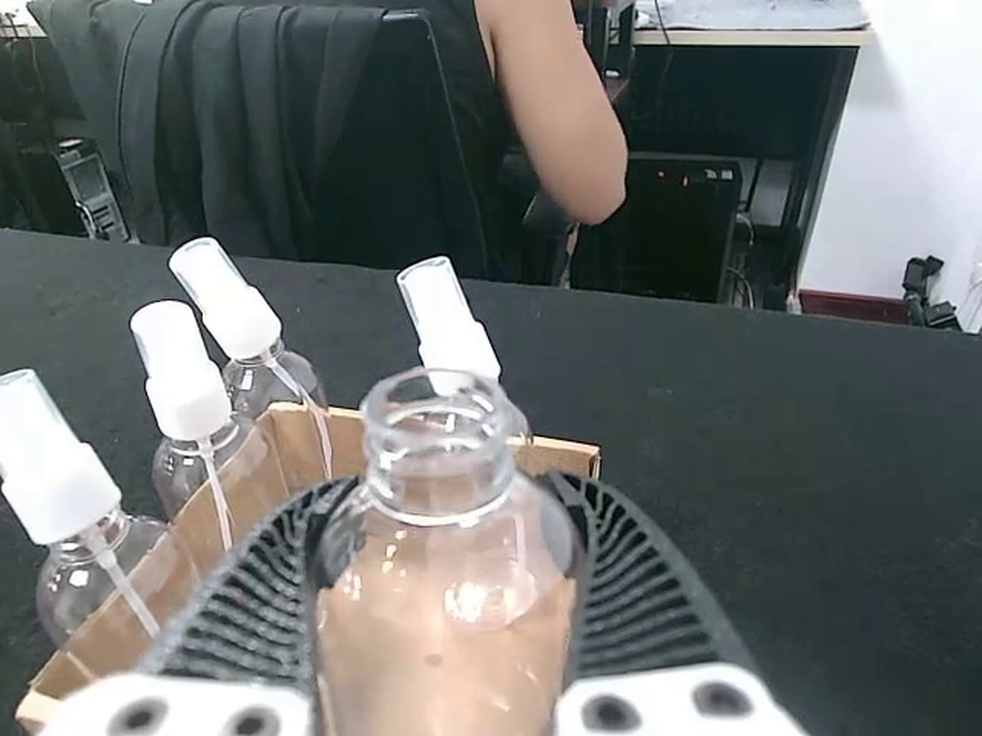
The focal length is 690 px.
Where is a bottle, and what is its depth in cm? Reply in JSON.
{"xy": [264, 374], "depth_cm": 25.1}
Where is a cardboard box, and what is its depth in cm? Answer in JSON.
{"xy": [111, 632], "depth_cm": 19.8}
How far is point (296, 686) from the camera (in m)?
0.08
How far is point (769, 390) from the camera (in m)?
0.35
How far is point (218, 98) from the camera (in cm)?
53.4
